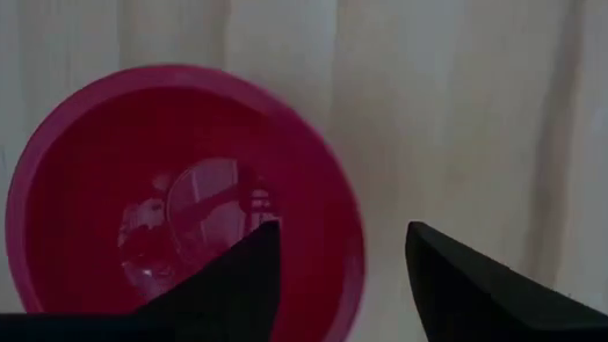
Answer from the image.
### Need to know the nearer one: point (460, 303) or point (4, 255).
point (460, 303)

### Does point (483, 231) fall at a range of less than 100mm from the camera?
no

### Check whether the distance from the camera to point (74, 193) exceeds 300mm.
no

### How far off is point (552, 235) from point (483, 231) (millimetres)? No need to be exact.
approx. 28mm

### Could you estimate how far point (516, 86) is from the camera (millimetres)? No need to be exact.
approx. 147mm

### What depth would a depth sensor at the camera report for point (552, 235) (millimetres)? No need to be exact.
approx. 154mm

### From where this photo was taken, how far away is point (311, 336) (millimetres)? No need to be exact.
approx. 117mm

